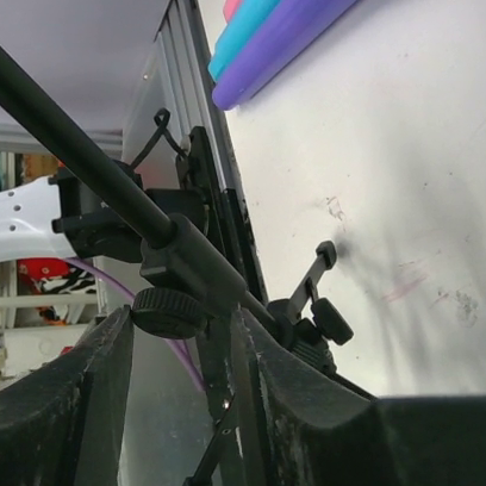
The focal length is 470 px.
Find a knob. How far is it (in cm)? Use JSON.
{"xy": [164, 312], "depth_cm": 13.8}
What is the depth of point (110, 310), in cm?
84.9
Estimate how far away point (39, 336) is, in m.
2.171
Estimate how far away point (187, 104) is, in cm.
54.1
